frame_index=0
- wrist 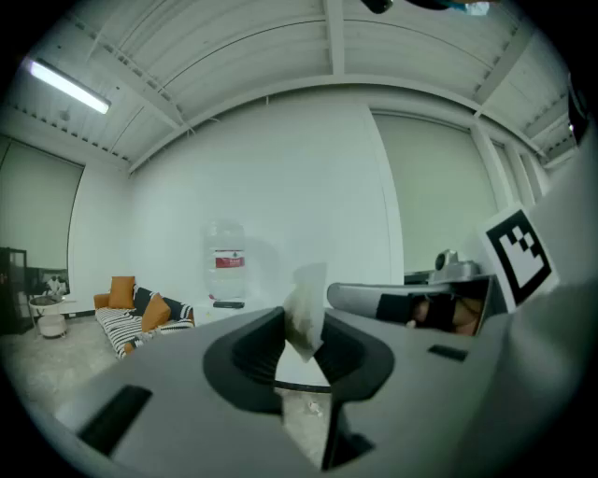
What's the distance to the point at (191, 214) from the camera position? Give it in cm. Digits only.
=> 116.6
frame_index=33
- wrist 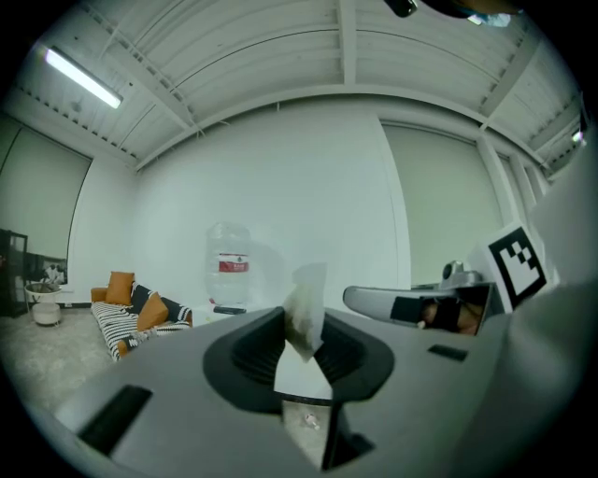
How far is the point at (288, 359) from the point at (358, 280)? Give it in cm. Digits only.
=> 71.2
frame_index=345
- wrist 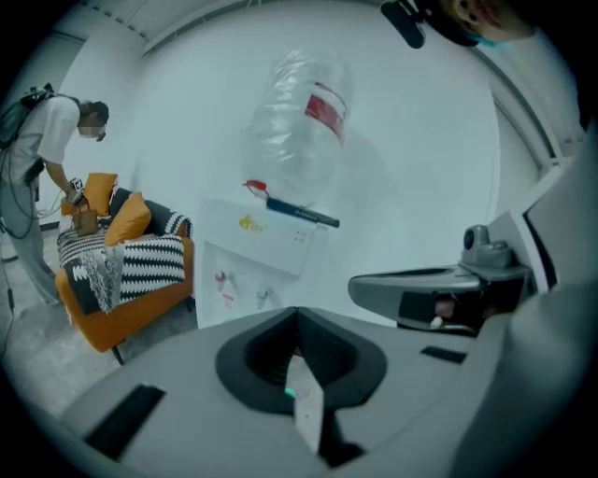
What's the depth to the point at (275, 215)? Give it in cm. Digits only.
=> 26.2
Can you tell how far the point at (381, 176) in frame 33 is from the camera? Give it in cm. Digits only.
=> 88.7
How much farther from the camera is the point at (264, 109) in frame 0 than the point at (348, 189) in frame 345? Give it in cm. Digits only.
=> 62.9
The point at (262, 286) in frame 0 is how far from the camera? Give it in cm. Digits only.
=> 93.7
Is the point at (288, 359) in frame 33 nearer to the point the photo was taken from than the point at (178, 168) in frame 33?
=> Yes
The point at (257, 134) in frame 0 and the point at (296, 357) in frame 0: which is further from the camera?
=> point at (257, 134) in frame 0
